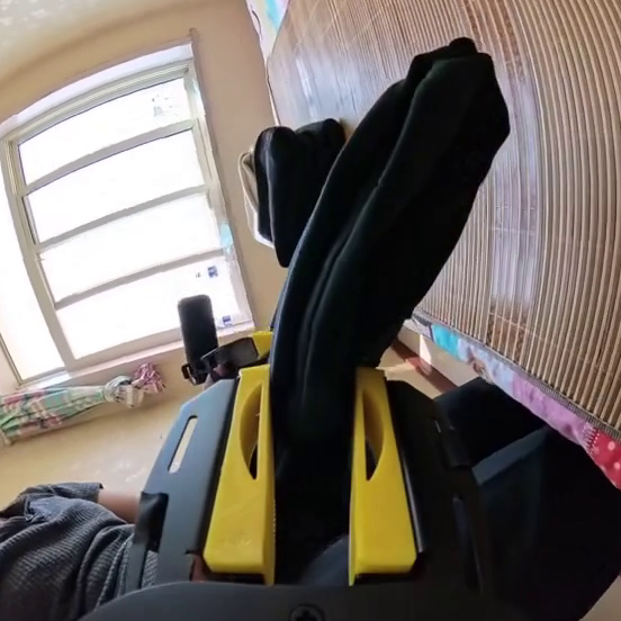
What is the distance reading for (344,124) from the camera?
2.140ft

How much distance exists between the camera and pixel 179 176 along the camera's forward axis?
5.194 ft

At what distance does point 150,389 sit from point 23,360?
3.905ft

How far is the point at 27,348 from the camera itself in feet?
5.612

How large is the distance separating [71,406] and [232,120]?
186.9cm

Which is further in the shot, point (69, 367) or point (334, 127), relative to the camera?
point (69, 367)

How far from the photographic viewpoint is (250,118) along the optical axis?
143.1 centimetres

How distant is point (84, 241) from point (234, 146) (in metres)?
1.018

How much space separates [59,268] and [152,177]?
2.682 feet

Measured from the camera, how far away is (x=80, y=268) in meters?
1.628

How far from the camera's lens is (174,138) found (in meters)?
1.516

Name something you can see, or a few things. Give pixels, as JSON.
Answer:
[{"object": "bright window", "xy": [105, 219]}, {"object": "person", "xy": [2, 569]}, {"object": "black pants", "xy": [379, 219]}]

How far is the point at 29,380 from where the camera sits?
1.755 m

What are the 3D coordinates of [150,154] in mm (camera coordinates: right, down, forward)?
(-849, -887, 1517)

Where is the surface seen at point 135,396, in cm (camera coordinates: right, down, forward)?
(-103.6, 46.7, 162.8)

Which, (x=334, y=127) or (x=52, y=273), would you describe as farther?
(x=52, y=273)

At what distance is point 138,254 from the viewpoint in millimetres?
1663
